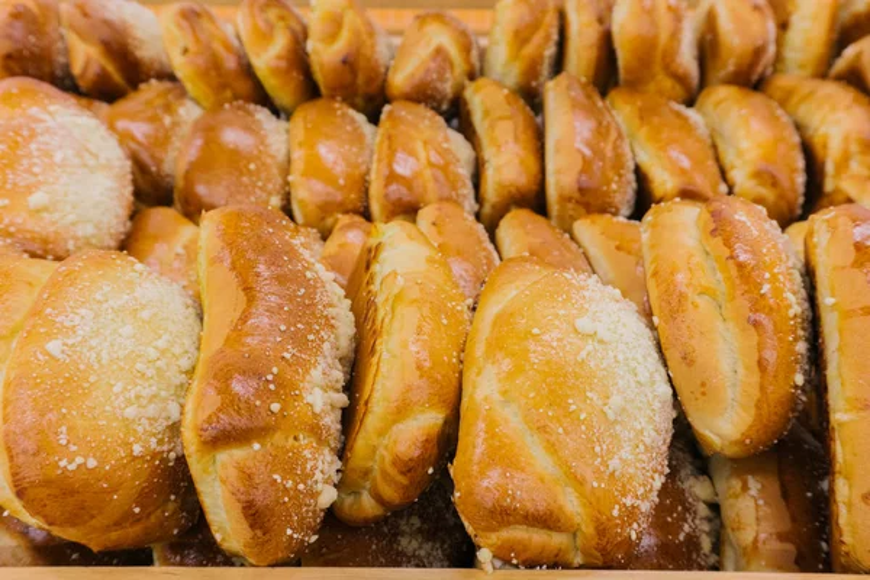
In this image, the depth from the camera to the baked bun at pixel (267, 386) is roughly 0.287 metres.
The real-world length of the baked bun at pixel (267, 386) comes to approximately 0.120 metres.
